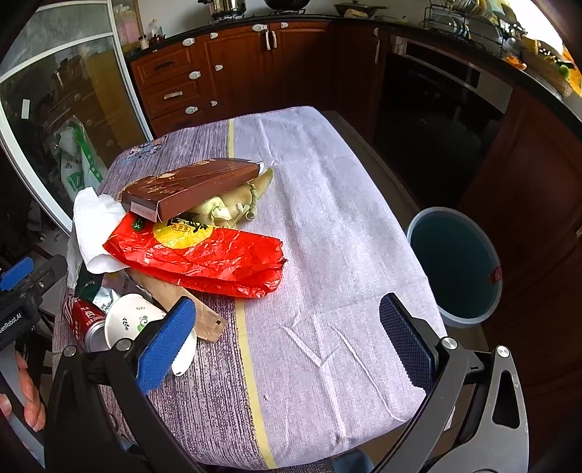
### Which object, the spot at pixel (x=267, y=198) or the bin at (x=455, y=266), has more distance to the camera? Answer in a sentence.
For the spot at pixel (x=267, y=198) versus the bin at (x=455, y=266), the deeper object is the bin at (x=455, y=266).

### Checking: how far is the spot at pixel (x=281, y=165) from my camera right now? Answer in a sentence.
The spot at pixel (x=281, y=165) appears at a camera distance of 0.368 meters.

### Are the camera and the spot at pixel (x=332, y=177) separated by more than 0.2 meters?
Yep.

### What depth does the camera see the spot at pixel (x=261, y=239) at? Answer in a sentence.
Measured from the camera, the spot at pixel (x=261, y=239) is 0.252 meters away.

